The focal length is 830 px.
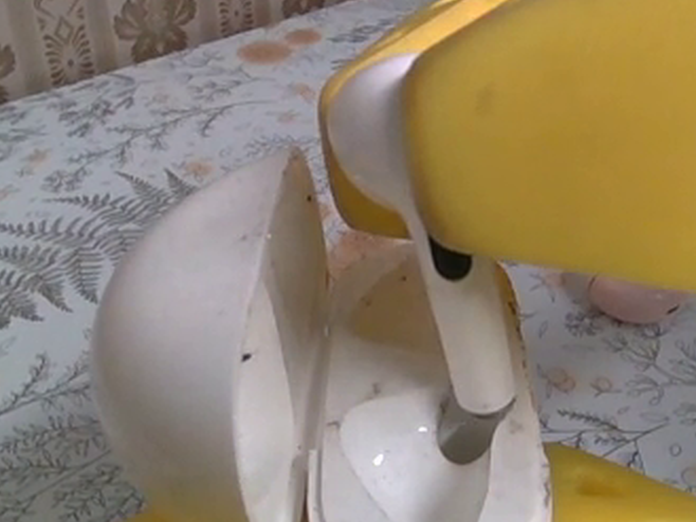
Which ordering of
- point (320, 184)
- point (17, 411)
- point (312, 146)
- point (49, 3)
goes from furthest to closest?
point (49, 3), point (312, 146), point (320, 184), point (17, 411)

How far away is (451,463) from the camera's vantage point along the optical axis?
0.07 metres

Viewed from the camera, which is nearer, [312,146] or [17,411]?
[17,411]

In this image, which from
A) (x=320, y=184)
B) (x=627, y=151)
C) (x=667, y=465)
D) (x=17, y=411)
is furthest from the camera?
(x=320, y=184)

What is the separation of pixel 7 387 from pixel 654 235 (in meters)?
0.35

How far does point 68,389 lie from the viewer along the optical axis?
359 millimetres

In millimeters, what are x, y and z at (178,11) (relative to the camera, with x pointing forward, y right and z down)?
(620, -128, -189)

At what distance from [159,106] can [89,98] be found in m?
0.05

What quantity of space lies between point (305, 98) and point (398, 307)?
49.2 cm

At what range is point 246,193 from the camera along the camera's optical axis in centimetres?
8.0

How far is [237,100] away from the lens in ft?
1.84

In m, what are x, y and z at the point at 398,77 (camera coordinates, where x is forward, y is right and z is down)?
(0.066, 0.004, -0.015)

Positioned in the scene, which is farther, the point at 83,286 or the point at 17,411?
the point at 83,286

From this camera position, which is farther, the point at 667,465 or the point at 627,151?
the point at 667,465

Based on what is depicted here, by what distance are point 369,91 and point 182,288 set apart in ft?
0.07

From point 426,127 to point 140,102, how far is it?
527 mm

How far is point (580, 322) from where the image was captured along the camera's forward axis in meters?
0.39

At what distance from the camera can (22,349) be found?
0.38 metres

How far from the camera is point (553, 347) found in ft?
1.24

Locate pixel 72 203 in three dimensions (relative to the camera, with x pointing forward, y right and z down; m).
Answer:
(0.464, -0.151, -0.032)

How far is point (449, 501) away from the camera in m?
0.07

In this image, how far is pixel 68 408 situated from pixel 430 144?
0.32 m

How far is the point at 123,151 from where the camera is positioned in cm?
50.7
